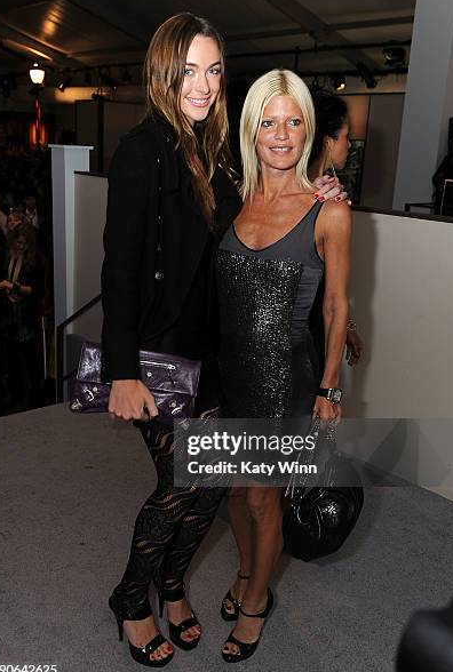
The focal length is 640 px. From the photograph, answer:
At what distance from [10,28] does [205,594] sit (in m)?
12.9

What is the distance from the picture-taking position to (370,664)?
1741mm

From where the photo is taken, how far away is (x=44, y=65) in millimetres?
14836

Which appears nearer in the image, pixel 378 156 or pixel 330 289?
pixel 330 289

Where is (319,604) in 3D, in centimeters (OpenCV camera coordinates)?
(29, 83, 197)

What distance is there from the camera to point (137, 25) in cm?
1047

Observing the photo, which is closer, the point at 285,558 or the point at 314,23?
the point at 285,558

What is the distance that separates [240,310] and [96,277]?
333cm

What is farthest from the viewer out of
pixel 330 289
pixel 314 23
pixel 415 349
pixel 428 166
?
pixel 314 23

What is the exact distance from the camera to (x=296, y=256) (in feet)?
4.87

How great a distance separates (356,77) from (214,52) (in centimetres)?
1059

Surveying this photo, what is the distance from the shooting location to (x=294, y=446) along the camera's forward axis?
65.7 inches

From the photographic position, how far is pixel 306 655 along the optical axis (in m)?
1.76

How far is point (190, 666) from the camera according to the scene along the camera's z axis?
1695 mm

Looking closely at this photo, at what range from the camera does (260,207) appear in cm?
157

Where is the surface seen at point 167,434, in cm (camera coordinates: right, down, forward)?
(-14, 24, 155)

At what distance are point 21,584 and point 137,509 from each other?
1.83 feet

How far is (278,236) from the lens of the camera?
4.94 feet

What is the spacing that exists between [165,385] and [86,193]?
11.3ft

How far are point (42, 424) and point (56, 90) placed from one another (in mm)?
16179

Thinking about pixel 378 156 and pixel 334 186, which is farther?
pixel 378 156

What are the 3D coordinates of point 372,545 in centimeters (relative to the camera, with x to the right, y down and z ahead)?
(53, 76, 231)

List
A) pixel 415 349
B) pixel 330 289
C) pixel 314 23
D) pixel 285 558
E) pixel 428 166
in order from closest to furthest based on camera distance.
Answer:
pixel 330 289 < pixel 285 558 < pixel 415 349 < pixel 428 166 < pixel 314 23
